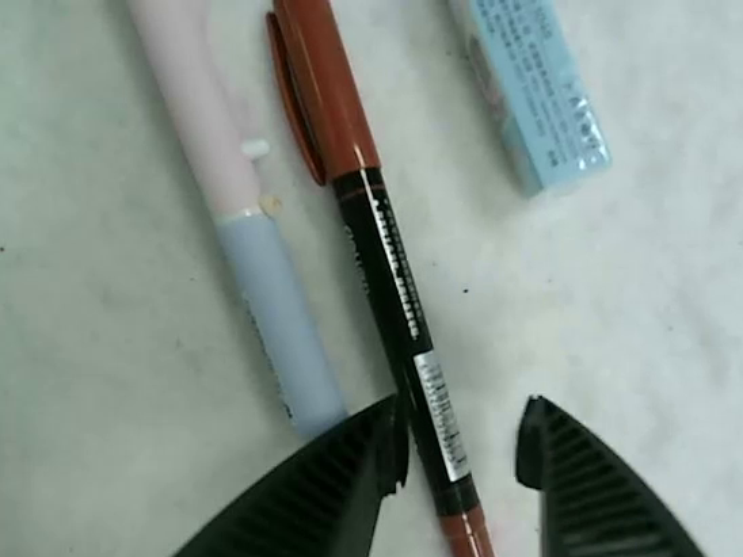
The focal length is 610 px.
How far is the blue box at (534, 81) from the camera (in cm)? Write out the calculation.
Physical span ≈ 2.2 cm
Edge pixels: (484, 101), (575, 67)
Apparent span = sqrt((575 - 484)^2 + (101 - 67)^2) = 97 px
Distance from the camera = focal length * physical span / apparent span = 610 * 2.2 / 97 = 13.8 cm
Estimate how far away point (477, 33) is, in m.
0.135
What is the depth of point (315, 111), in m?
0.136
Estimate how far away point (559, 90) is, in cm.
13.7
